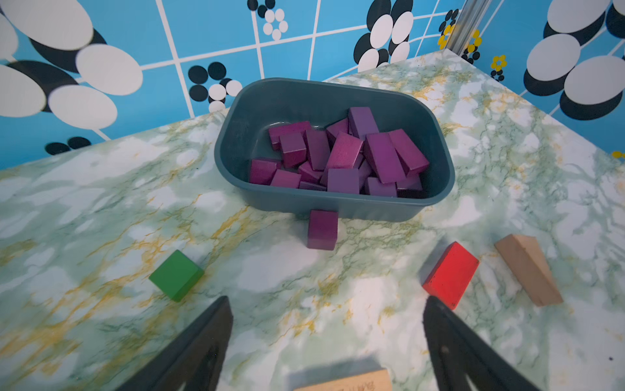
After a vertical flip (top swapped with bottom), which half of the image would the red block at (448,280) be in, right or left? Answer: right
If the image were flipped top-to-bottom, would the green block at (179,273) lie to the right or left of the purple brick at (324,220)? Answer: left
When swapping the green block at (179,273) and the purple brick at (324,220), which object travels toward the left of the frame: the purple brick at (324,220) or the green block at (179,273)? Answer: the purple brick
